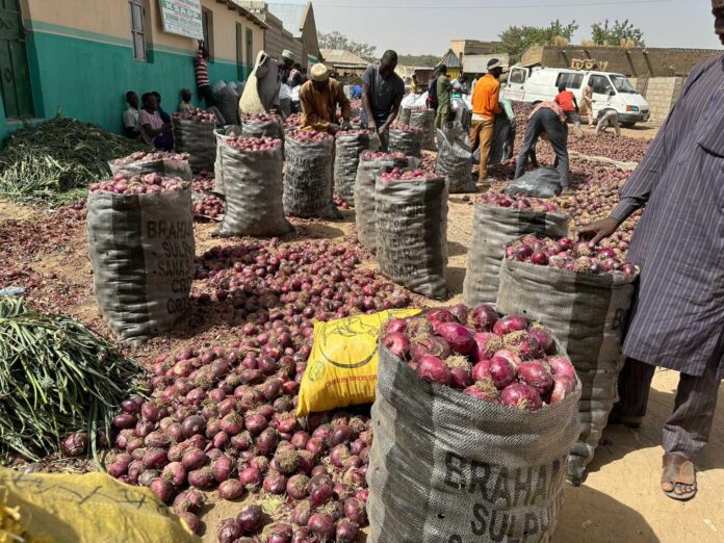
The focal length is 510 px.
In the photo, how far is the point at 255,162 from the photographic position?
5.35 meters

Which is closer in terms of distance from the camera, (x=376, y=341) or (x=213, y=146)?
(x=376, y=341)

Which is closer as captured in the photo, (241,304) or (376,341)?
(376,341)

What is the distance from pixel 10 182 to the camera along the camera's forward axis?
20.7ft

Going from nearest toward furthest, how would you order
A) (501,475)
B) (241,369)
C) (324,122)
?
(501,475)
(241,369)
(324,122)

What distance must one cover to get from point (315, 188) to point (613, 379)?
4.54 m

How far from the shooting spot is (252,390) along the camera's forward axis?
288cm

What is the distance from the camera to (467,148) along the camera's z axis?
862 centimetres

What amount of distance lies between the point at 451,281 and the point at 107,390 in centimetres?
327

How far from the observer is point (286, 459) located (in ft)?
8.09

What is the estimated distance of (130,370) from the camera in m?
3.11

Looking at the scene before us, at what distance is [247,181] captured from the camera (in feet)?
17.7

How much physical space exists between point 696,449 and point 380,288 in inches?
100

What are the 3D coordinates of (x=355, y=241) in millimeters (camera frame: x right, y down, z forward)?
(-76, -335, 5789)

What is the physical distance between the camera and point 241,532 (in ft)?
7.06

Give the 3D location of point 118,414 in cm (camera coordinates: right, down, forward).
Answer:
(-133, 78, 279)

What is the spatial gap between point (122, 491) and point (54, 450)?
1.61 metres

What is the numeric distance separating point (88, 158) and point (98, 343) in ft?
16.7

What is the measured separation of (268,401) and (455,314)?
1.41 m

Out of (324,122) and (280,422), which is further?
(324,122)

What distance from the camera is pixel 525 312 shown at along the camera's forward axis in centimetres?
249

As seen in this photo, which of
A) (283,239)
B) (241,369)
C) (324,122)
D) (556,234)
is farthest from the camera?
(324,122)

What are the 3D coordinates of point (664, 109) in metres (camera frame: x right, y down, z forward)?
(12.91, -6.91, 21.91)
